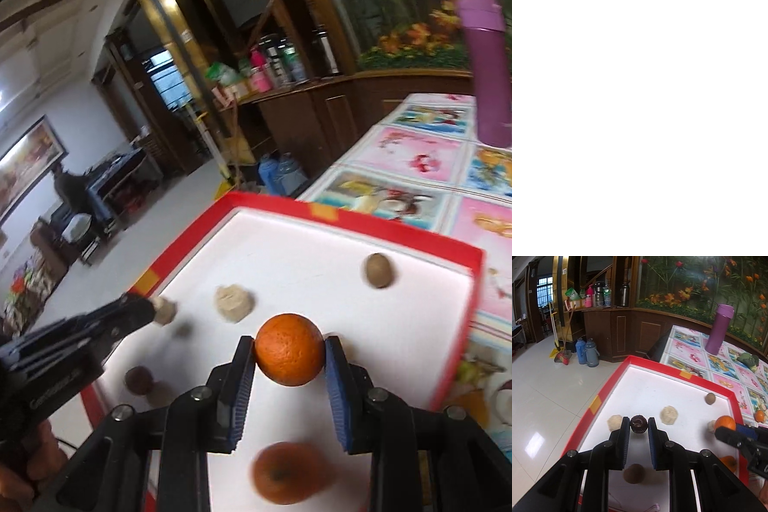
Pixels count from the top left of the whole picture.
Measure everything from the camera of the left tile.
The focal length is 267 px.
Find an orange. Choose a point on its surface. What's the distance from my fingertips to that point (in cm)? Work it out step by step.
Where the fingertips would meet: at (289, 351), depth ≈ 12.9 cm
Orange: at (289, 355), depth ≈ 10.8 cm
Forward = object depth - fingertip depth = 10.8 - 12.9 = -2.1 cm
Right of the fingertips ≈ 0.0 cm
Down from the fingertips ≈ -0.4 cm
Distance = √(forward² + right² + down²) = √((-2.1)² + 0.0² + (-0.4)²) = 2.1 cm
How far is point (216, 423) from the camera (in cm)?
7.1
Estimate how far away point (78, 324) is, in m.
0.14
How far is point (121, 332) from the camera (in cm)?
13.8
